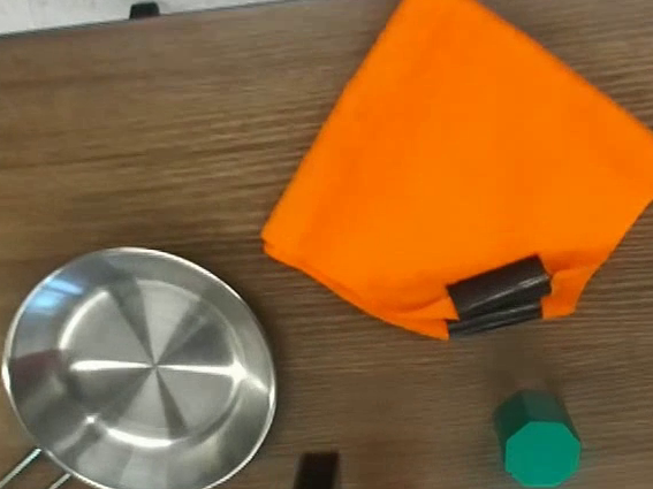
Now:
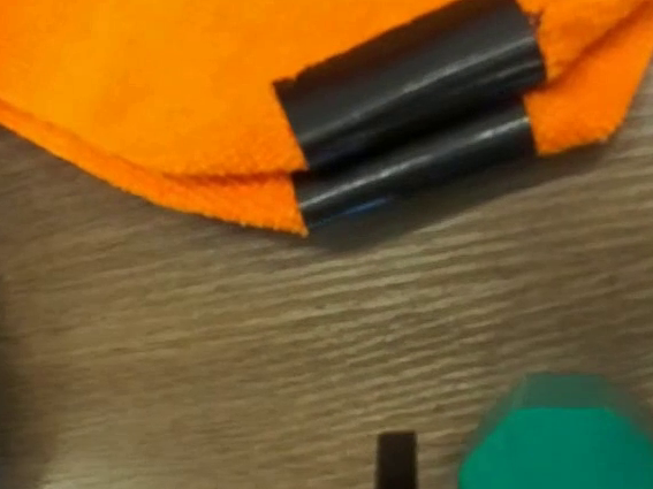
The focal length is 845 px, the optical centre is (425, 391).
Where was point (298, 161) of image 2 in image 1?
[454, 316]
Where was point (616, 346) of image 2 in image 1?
[557, 385]
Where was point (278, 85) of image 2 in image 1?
[448, 287]
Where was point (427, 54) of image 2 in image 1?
[508, 282]
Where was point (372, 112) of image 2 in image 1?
[484, 301]
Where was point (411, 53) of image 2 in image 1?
[502, 280]
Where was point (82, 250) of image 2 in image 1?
[326, 322]
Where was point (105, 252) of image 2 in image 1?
[338, 324]
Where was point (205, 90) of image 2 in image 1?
[411, 278]
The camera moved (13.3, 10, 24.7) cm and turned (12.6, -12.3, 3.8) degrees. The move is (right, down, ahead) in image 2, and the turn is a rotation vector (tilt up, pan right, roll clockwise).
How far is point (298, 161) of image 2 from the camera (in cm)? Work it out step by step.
Match in image 1: (454, 316)
Lens distortion: small
Without the rotation = (454, 316) rotated by (-12.6, 12.3, -3.8) degrees = (642, 496)
Shift in x = 642 - 298 = 344 px
Pixels from centre = 642 - 425 = 217 px
Depth = (focal length * move right - pixels from centre * move ahead) / shift = (845 * 13.3 - 217 * 24.7) / 344 = (11238.5 - 5359.9) / 344 = 5878.6 / 344 = 17.1 cm
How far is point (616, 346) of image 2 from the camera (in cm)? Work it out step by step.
Match in image 1: (557, 385)
Lens distortion: small
Without the rotation = (557, 385) rotated by (-12.6, 12.3, -3.8) degrees = (764, 564)
Shift in y = 564 - 346 = 218 px
Pixels from centre = 564 - 391 = 173 px
Depth = (focal length * move down - pixels from centre * move ahead) / shift = (845 * 10 - 173 * 24.7) / 218 = (8450 - 4273.1) / 218 = 4176.9 / 218 = 19.2 cm
